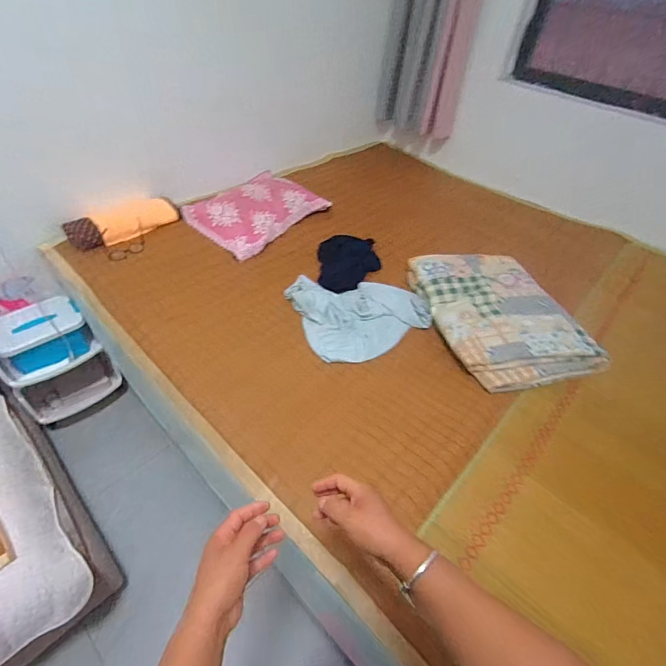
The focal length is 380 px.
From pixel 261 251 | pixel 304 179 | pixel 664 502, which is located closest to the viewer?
pixel 664 502

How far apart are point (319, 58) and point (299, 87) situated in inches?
6.83

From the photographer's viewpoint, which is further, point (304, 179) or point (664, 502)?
point (304, 179)

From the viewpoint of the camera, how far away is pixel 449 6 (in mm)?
1764

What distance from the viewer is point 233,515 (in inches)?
18.12

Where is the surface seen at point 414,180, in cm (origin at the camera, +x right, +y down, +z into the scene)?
(45.3, -84.7, 210.6)

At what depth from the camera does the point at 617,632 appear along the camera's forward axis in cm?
70.3

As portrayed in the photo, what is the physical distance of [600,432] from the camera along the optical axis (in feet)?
3.288

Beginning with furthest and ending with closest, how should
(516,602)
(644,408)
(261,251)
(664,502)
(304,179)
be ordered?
(304,179), (261,251), (644,408), (664,502), (516,602)

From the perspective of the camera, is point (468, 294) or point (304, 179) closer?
point (468, 294)

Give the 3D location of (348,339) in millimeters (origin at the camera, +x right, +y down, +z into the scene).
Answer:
(46, 21, 1131)

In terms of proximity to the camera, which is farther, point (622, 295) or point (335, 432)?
point (622, 295)

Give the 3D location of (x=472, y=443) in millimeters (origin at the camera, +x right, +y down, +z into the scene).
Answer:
(331, 262, 895)

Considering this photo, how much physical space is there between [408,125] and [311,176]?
63.6 centimetres

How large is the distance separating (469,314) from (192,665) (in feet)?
3.567

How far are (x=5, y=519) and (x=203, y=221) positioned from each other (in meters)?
1.101

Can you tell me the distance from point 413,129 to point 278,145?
0.781 m

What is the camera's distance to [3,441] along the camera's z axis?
42.18 inches

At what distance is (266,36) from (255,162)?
577 millimetres

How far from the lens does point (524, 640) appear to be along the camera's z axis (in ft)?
1.087

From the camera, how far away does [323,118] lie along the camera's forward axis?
2.205 metres

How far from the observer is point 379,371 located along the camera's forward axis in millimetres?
1069

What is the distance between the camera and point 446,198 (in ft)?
6.696
